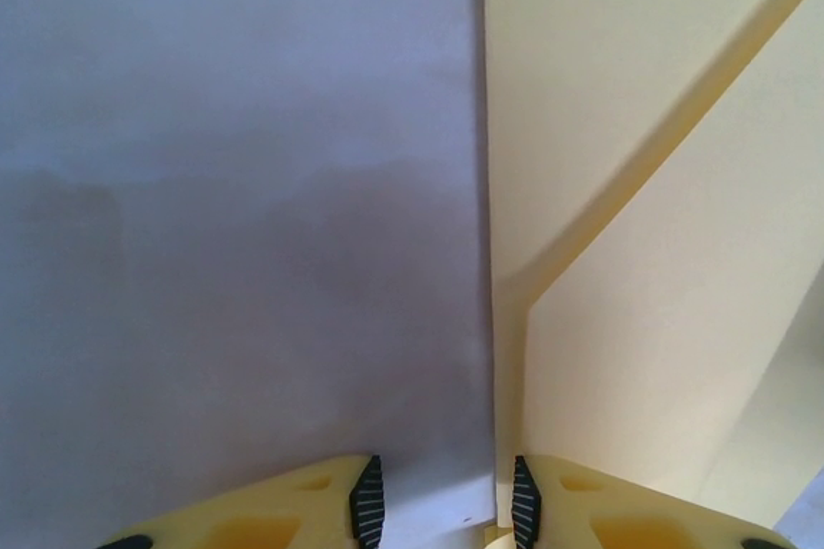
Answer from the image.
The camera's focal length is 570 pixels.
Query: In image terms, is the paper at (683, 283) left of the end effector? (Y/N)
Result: N
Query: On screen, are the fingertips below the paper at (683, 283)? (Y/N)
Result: Y
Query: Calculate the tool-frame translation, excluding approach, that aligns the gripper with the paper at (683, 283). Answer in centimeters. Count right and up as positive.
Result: 4.1, 2.8
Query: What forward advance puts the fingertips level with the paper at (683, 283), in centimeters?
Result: 1.9
